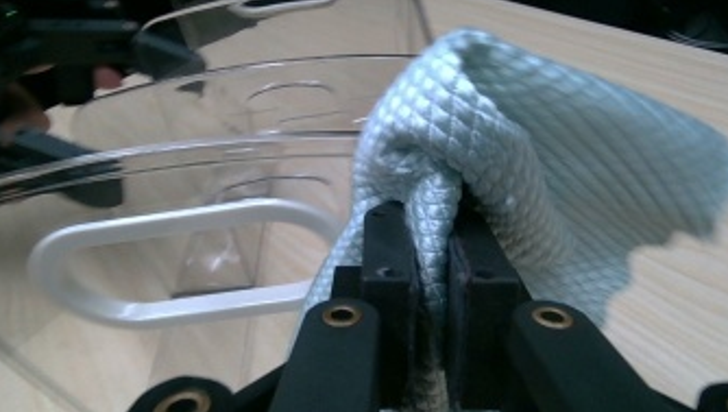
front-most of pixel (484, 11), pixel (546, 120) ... pixel (546, 120)
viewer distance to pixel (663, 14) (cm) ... 156.1
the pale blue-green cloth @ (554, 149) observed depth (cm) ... 9.0
